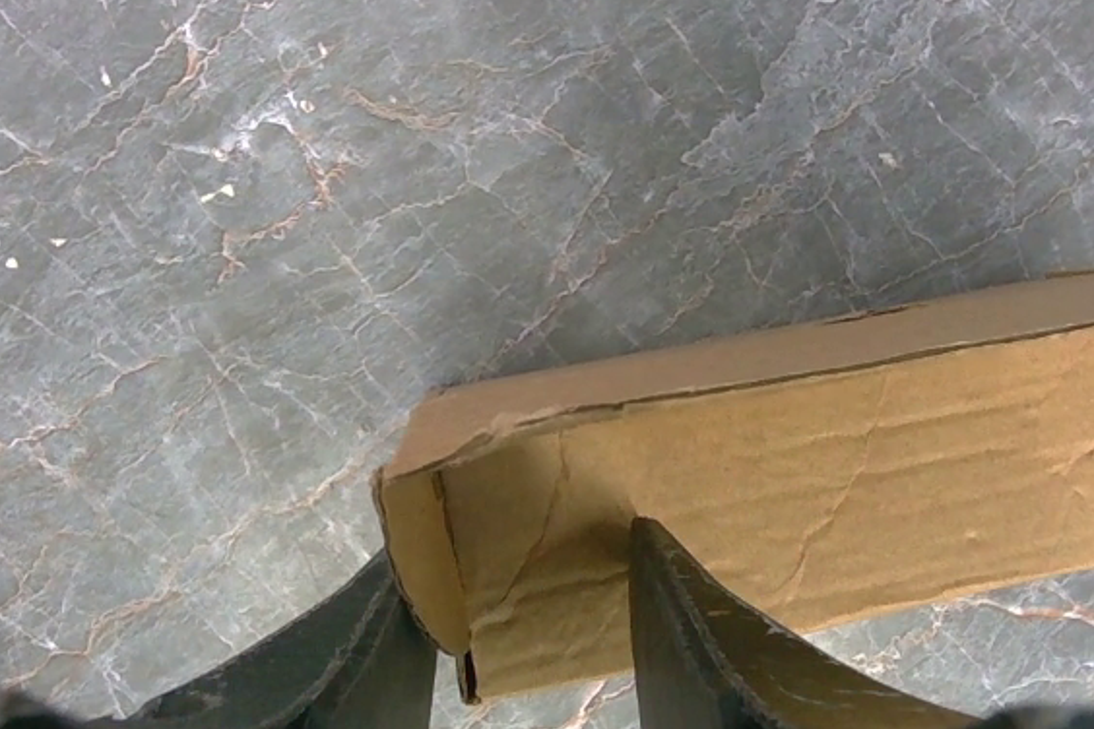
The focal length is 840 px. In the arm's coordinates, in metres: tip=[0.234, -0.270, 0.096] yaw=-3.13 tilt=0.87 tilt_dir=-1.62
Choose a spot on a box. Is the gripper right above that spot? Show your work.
Box: at (974, 443)
Going straight down, the gripper lands at: (533, 541)
Gap right in the picture ≈ 0.080 m
Gap up in the picture ≈ 0.017 m
Picture right, in the arm's axes = (cos(yaw), sin(yaw)) = (cos(-3.13), sin(-3.13)) = (-1.000, -0.012)
Picture up, in the arm's axes = (-sin(yaw), cos(yaw)) = (0.012, -1.000)
Move = gap right × picture right + gap up × picture up = 0.080 × (-1.000, -0.012) + 0.017 × (0.012, -1.000) = (-0.080, -0.018) m
Goal = tip + move = (0.234, -0.270) + (-0.080, -0.018) = (0.154, -0.288) m
Length of the move = √((-0.080)² + (-0.018)²) = 0.082 m
Lined up (within 0.02 m)? 0.082 ≥ 0.02, so no
